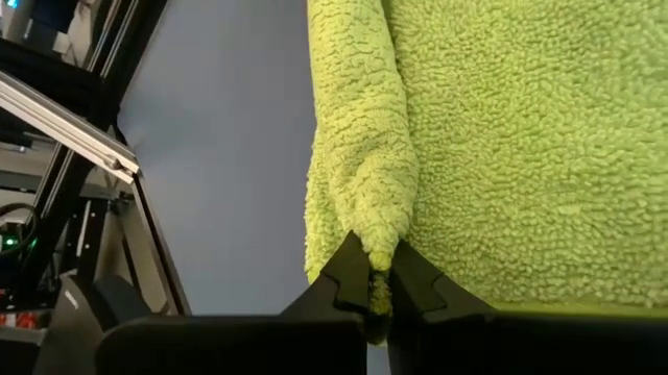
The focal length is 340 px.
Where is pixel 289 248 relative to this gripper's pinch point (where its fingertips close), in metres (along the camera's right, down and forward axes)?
(-0.030, 0.007, 0.036)

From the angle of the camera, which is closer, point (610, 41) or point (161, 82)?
point (610, 41)

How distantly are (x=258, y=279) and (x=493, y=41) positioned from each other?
13.1 cm

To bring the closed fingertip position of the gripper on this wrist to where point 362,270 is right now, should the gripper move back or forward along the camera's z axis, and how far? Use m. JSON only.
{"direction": "back", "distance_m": 0.033}

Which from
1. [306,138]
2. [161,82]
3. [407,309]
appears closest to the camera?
[407,309]

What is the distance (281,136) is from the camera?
16.0 cm

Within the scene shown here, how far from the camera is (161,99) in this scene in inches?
9.56

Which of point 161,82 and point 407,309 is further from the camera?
point 161,82

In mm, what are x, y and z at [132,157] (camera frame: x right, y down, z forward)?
(-153, -24, 253)

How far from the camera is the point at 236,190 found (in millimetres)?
172

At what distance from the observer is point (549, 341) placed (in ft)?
0.111

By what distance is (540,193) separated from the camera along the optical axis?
0.307ft

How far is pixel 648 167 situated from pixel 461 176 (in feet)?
0.145

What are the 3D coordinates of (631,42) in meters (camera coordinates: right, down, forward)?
(0.078, -0.039, 0.088)

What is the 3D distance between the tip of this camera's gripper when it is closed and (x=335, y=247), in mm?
12

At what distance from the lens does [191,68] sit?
0.731 ft

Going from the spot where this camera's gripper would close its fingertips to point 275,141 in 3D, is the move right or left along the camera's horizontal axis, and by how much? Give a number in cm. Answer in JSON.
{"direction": "left", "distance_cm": 3.9}

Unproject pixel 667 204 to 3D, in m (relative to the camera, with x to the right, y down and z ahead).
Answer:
(0.078, 0.004, 0.079)

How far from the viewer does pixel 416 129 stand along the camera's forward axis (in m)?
0.119

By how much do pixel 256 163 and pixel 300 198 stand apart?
0.036 m

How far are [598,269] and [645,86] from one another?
0.048 m

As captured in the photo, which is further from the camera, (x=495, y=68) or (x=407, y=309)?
(x=495, y=68)

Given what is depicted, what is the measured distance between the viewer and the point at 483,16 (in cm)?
11.2

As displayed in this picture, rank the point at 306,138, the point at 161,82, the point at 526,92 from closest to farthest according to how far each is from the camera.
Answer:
the point at 526,92, the point at 306,138, the point at 161,82

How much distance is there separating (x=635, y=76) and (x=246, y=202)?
5.86 inches

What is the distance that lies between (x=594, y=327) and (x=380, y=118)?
0.091m

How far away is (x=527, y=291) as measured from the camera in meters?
0.092
